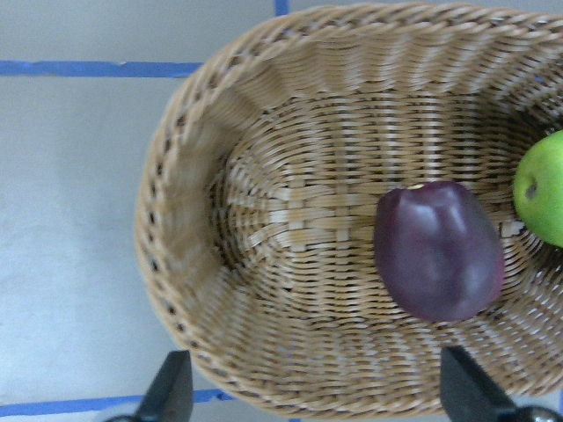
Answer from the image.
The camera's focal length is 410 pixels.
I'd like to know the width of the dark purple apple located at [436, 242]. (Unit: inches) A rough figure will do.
Approximately 3 in.
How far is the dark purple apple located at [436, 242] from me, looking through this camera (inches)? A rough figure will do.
I'd estimate 9 in.
